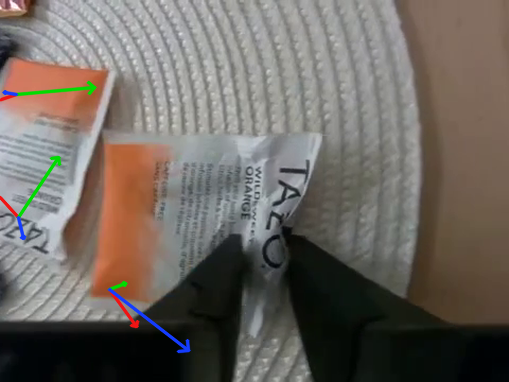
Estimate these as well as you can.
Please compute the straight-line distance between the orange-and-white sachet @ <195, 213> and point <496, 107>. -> ~0.092 metres
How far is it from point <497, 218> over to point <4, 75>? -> They're about 0.184 metres apart.
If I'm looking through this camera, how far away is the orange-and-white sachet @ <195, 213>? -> Its depth is about 0.107 metres.
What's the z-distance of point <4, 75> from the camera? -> Somewhere near 0.138 metres.
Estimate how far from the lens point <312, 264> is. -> I'd estimate 0.086 metres.
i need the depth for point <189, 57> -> It's 0.123 metres away.
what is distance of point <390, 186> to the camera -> The camera is 0.101 metres from point <390, 186>.
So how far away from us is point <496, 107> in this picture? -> It's 0.098 metres away.
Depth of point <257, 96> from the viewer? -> Around 0.115 metres.
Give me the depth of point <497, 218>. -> That's 0.095 metres.
